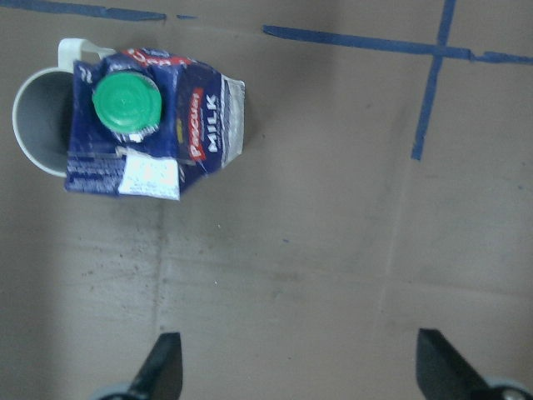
the cup L/R of the jaws	left
the cup vertical alignment error from the gripper axis, hand camera	up by 4 inches
the cup forward separation from the fingertips along the approach axis	7 inches
